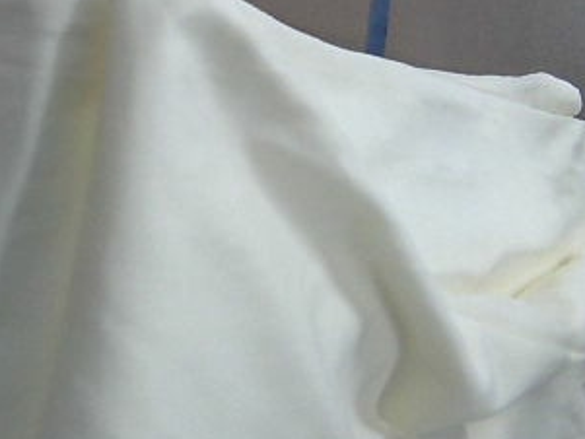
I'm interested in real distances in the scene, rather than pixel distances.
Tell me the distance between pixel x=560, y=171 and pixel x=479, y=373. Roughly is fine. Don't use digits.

fourteen centimetres

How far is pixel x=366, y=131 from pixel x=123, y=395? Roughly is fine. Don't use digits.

thirteen centimetres

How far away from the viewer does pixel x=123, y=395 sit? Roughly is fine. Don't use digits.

sixteen centimetres

